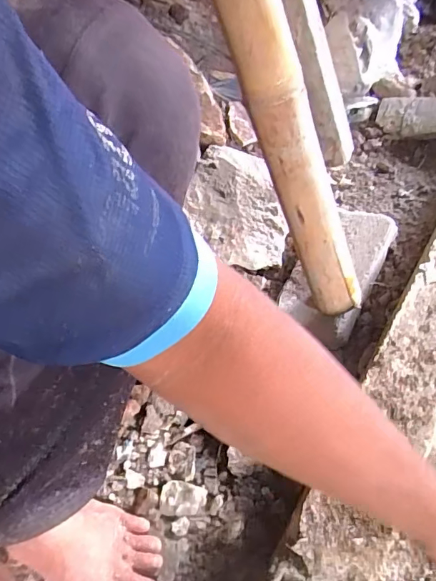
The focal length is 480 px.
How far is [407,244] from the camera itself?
61.4 centimetres

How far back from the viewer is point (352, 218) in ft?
2.085

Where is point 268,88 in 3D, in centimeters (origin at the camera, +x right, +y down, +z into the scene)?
(4.2, -16.6, 40.4)

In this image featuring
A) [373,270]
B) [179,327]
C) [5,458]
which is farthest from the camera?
[373,270]

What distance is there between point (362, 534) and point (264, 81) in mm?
387

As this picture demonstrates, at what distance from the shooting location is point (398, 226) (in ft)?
2.074

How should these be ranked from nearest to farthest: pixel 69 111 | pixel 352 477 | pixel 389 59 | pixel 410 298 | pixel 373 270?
pixel 69 111
pixel 352 477
pixel 410 298
pixel 373 270
pixel 389 59

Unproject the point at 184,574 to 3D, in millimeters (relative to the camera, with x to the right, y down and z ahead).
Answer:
(-34, 293, 482)

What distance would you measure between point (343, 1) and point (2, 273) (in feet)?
2.427

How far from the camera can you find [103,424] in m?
0.421

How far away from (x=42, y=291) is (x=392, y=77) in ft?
2.295

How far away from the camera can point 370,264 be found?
23.15 inches

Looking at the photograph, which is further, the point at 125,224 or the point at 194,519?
the point at 194,519

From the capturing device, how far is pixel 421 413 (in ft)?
1.461

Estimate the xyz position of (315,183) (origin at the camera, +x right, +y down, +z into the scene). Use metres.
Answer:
(0.094, -0.102, 0.463)

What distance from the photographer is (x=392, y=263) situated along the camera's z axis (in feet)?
2.004

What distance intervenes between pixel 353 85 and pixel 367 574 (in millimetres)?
620

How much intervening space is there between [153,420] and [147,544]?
0.433ft

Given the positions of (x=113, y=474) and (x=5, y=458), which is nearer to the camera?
(x=5, y=458)

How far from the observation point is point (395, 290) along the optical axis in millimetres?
592

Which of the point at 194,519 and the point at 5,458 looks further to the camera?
the point at 194,519

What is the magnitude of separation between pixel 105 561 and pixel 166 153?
1.319 feet

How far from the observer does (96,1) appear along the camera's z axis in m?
0.261
